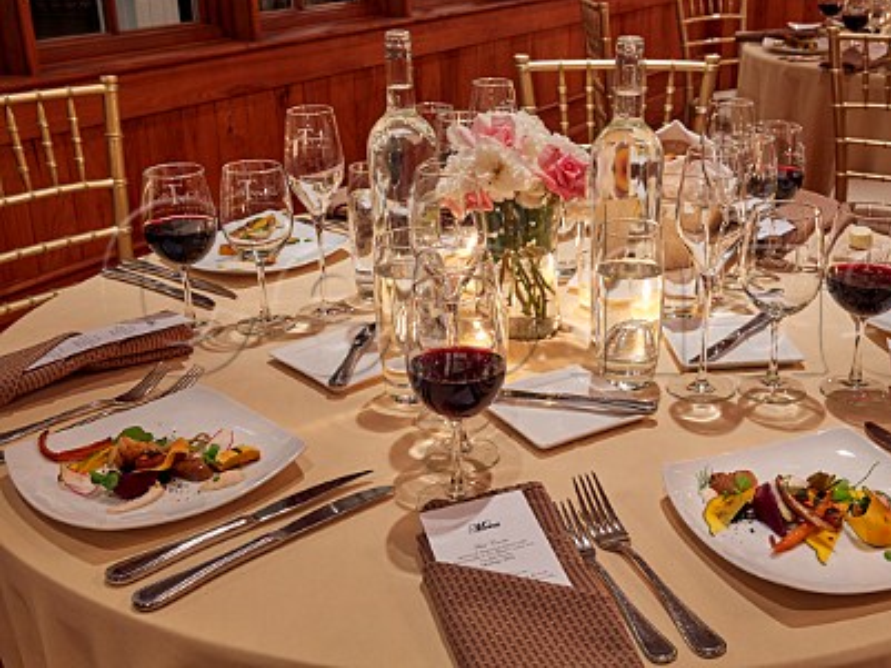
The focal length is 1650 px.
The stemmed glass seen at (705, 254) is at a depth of 4.7 ft.
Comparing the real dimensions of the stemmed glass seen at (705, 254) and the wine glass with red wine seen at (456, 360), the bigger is the stemmed glass.
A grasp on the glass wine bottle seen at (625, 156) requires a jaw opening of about 0.2 ft.
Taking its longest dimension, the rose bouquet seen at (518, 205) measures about 0.6 ft.
